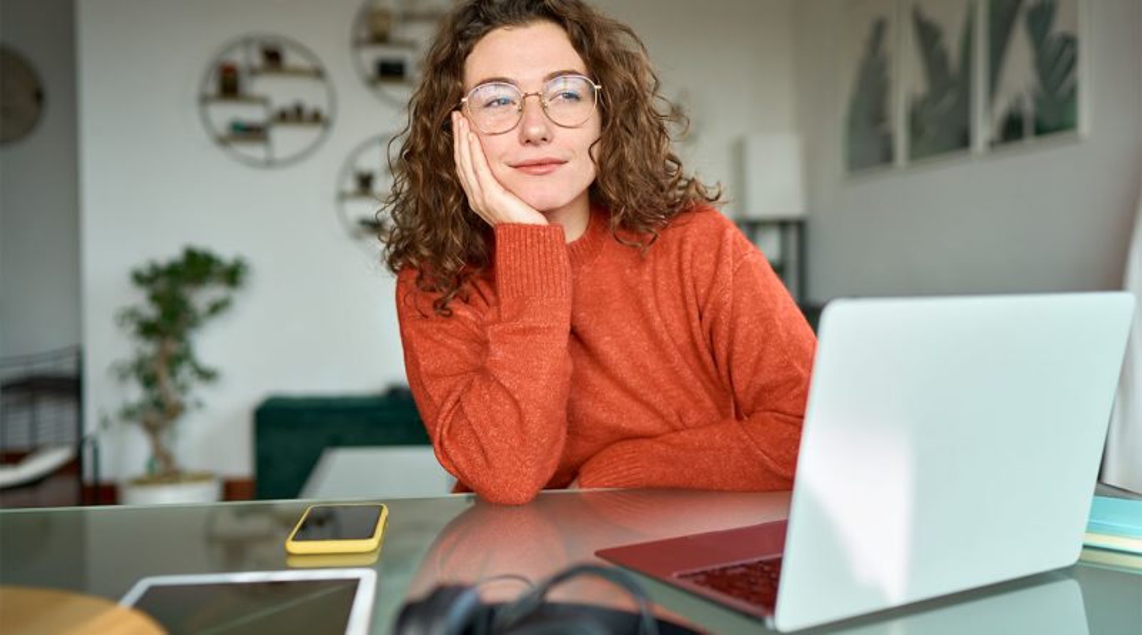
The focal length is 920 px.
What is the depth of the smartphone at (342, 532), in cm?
79.9
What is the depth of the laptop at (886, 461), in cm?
60.4
